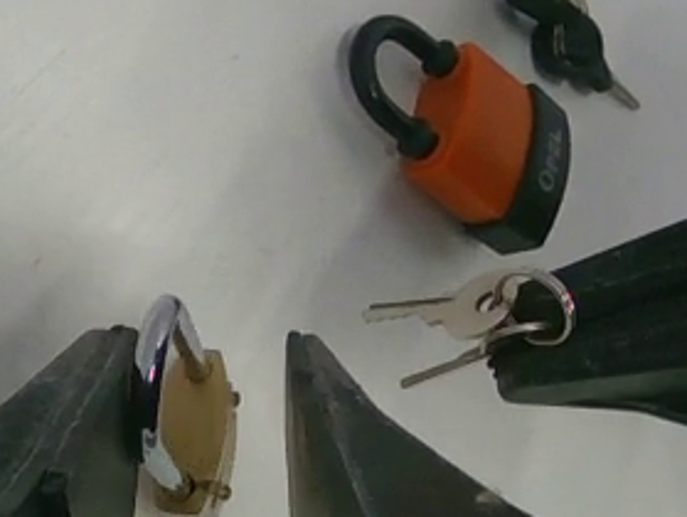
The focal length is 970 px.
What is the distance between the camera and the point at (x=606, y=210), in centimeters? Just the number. 33.7
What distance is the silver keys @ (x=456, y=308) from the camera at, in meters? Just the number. 0.176
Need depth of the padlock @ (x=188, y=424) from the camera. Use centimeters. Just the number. 17.4
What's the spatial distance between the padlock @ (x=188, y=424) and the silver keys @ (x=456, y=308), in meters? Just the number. 0.053
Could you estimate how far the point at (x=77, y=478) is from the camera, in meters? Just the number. 0.095
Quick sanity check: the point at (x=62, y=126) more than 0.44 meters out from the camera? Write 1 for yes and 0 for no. 0
